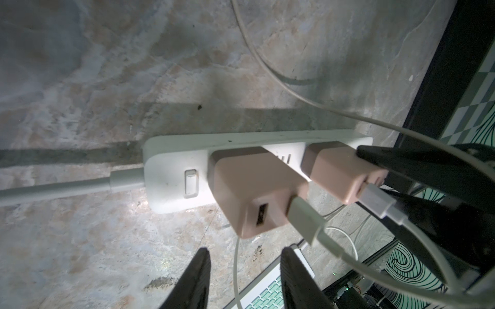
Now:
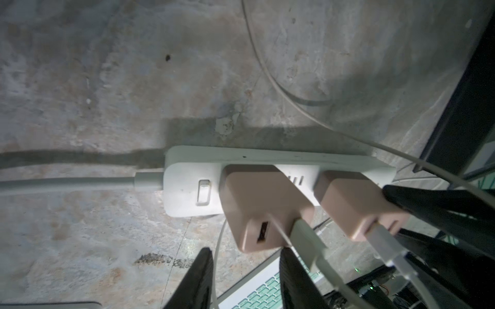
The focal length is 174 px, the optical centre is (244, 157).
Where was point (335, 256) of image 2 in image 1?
[318, 262]
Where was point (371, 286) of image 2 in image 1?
[347, 288]
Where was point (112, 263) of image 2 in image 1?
[123, 291]
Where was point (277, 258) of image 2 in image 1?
[271, 270]
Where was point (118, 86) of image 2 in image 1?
[155, 130]
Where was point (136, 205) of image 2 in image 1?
[154, 232]
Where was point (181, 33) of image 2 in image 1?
[211, 88]
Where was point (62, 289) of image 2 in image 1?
out of view
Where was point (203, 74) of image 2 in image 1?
[225, 118]
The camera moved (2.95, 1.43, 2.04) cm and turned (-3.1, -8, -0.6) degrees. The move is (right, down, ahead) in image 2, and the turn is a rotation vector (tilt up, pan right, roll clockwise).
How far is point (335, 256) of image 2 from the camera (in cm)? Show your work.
In image 1: (318, 262)
Lens distortion: small, but non-square pixels can throw off triangulation
Depth by eye ≈ 30.2 cm
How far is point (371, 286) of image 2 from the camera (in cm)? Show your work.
In image 1: (347, 288)
Lens distortion: small, but non-square pixels can throw off triangulation
Depth by eye ≈ 42.2 cm
